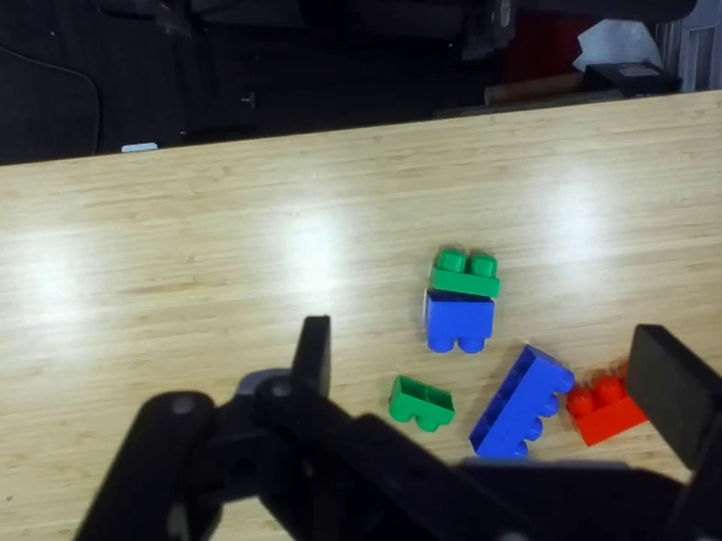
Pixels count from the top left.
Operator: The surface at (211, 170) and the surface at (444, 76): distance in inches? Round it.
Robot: 37
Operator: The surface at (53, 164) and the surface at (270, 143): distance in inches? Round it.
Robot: 8
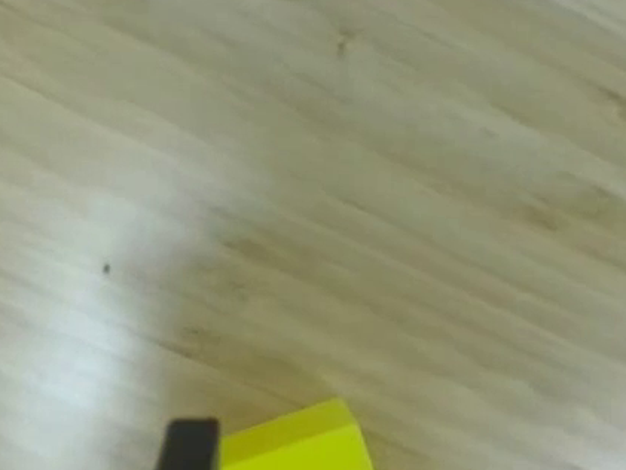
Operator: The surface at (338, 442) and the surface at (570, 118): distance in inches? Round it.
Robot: 4
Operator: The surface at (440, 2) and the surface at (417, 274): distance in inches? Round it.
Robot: 3
